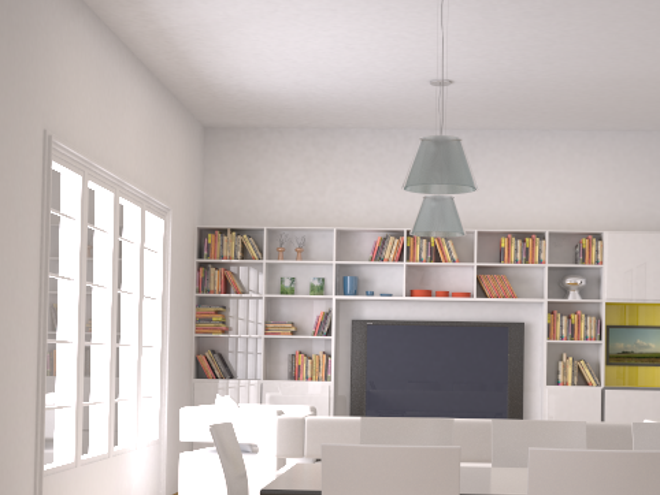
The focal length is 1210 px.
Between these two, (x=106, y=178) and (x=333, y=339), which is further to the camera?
(x=333, y=339)

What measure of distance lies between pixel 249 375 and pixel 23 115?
5.41 m

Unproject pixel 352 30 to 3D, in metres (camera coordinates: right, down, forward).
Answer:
(0.16, -1.50, 8.52)

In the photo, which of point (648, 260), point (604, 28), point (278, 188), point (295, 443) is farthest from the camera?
point (278, 188)

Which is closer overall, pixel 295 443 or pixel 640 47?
pixel 295 443

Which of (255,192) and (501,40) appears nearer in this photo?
(501,40)

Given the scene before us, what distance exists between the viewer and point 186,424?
9113 mm

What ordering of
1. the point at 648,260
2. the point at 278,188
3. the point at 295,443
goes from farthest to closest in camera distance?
the point at 278,188, the point at 648,260, the point at 295,443

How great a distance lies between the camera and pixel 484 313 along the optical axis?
11661 mm

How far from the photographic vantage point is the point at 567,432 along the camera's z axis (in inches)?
237

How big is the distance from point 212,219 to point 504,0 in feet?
16.6

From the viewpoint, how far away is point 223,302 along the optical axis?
1189 cm

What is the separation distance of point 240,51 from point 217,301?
3.41m

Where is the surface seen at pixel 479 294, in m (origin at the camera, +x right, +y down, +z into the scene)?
(1.45, 0.46, 11.68)

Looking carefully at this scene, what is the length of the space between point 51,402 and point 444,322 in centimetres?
501

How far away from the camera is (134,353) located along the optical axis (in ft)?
31.0

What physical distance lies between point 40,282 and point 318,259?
5001 mm

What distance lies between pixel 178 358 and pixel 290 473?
19.5 feet

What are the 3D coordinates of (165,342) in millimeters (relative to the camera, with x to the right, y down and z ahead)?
(-1399, 811, 10327)

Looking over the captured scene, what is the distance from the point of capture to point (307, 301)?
11822 millimetres

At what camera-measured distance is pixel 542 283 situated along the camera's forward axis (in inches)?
458

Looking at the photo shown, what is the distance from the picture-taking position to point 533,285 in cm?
1165

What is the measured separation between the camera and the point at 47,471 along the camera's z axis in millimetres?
7241
